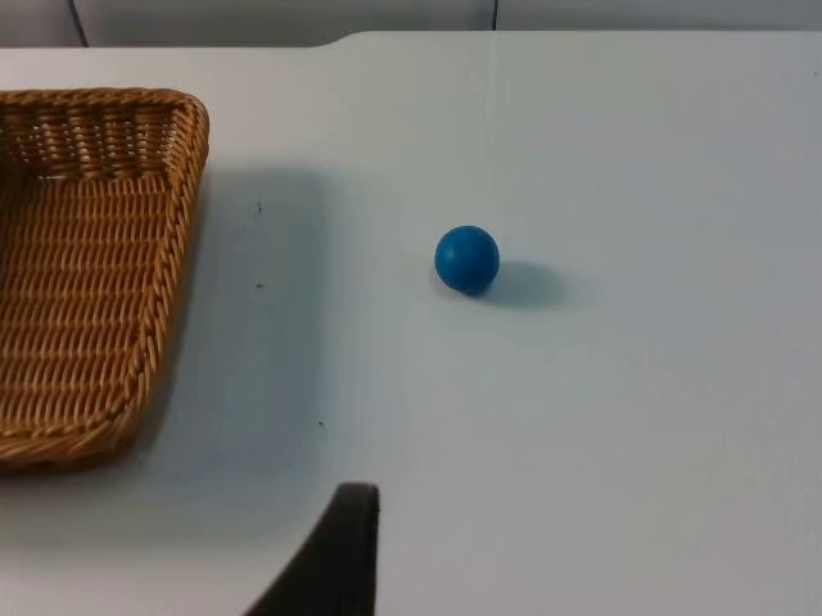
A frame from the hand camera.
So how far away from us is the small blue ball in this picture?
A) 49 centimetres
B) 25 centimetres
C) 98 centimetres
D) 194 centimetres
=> A
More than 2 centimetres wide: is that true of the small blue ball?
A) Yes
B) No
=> A
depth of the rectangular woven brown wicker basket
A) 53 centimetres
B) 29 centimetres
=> A
